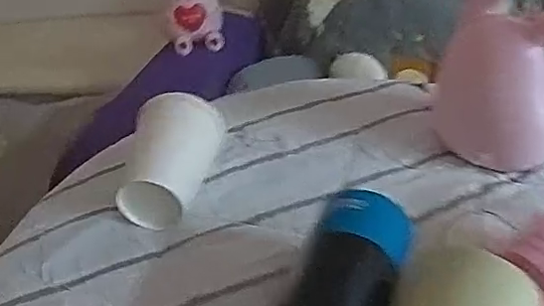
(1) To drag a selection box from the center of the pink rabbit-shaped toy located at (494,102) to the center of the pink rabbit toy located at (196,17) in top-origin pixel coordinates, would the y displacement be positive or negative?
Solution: negative
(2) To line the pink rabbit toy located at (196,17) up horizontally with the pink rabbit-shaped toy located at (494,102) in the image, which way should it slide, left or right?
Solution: right
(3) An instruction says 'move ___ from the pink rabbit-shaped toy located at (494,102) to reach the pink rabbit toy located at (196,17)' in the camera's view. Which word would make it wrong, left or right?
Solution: right
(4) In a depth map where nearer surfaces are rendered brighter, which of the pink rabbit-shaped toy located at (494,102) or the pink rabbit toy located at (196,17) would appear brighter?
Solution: the pink rabbit-shaped toy
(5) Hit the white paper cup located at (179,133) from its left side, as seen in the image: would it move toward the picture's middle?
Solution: yes
